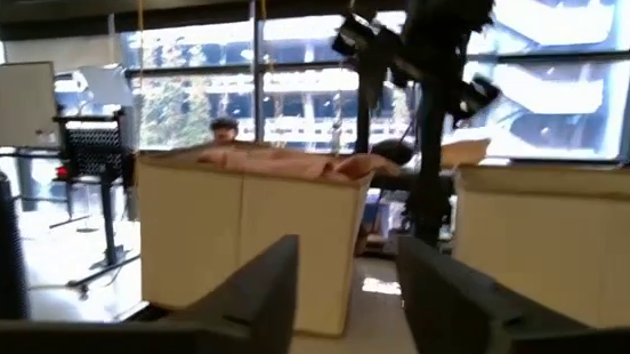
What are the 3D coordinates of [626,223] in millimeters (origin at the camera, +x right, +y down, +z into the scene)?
(325, 48, 386)

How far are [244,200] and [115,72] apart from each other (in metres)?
2.989

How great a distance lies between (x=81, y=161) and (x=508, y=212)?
90.36 inches

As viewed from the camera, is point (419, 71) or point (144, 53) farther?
point (144, 53)

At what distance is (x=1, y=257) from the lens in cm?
110.2

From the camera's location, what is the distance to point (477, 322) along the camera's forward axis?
62 mm

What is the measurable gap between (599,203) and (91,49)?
4.138m

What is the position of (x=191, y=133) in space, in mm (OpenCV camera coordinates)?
(-1142, -403, 3394)

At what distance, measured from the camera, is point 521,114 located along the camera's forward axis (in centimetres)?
266.6

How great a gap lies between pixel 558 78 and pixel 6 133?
14.340 feet

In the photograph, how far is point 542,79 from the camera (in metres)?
2.596

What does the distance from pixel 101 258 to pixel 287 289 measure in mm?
3241

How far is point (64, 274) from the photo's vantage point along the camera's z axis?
252.3cm

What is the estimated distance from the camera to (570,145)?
2.606 m

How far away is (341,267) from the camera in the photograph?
0.470 metres

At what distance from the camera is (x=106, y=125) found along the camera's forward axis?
7.257 feet

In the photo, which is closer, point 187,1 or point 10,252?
point 10,252

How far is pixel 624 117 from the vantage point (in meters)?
2.488

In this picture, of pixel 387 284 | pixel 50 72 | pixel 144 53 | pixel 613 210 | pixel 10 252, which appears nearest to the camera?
pixel 613 210

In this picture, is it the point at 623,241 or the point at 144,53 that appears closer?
the point at 623,241

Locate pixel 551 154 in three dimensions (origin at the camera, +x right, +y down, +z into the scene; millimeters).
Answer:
(1681, -156, 2640)

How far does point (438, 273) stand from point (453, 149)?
3.770 feet

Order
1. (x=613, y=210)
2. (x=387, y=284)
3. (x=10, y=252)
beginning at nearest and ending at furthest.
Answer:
1. (x=613, y=210)
2. (x=387, y=284)
3. (x=10, y=252)
